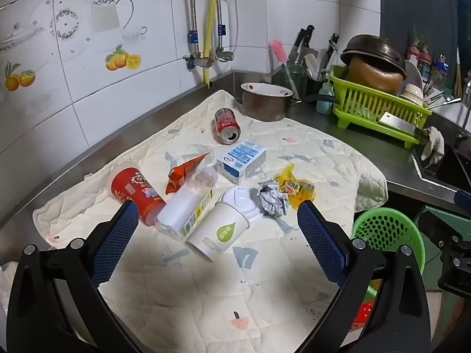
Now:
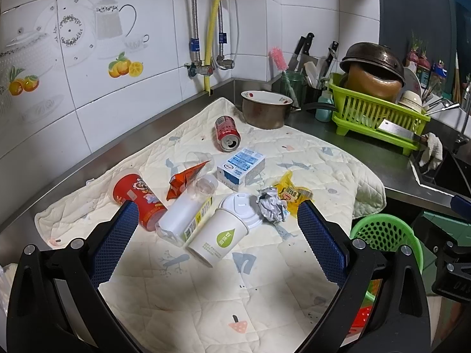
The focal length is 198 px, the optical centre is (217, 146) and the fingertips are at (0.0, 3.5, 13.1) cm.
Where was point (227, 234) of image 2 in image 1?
[227, 228]
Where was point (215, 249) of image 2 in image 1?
[216, 244]
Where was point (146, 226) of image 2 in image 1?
[145, 220]
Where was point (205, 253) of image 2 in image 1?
[205, 248]
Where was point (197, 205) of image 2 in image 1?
[197, 199]
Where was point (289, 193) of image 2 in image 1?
[290, 186]
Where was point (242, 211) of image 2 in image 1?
[243, 204]
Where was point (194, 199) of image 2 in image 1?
[194, 192]
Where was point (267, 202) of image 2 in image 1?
[268, 195]
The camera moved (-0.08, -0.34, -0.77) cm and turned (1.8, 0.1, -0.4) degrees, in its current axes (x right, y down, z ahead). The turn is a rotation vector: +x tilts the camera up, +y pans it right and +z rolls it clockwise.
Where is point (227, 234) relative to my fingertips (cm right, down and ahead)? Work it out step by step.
Match in image 1: (227, 228)
Lens distortion: small
Without the rotation = (227, 228) rotated by (-1.8, -0.1, 0.4) degrees = (226, 235)
Disparity in x = 226 - 227 = -1 px, too small to triangulate
Depth by eye ≈ 27.7 cm
Right of the camera ≈ 1.4 cm
Down from the camera ≈ 13.3 cm
From the fingertips = (right, down, depth) - fingertips = (1.4, 13.3, 27.7) - (0.0, 3.5, 13.1) = (1.4, 9.8, 14.6) cm
Would the fingertips close on that exact spot? no
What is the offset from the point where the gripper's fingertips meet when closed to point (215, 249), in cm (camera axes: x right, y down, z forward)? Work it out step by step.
Match in image 1: (216, 244)
Lens distortion: too large to triangulate
Depth by eye ≈ 26.3 cm
Right of the camera ≈ -0.3 cm
Down from the camera ≈ 15.2 cm
From the fingertips = (right, down, depth) - fingertips = (-0.3, 15.2, 26.3) - (0.0, 3.5, 13.1) = (-0.3, 11.7, 13.2) cm
Would the fingertips close on that exact spot? no
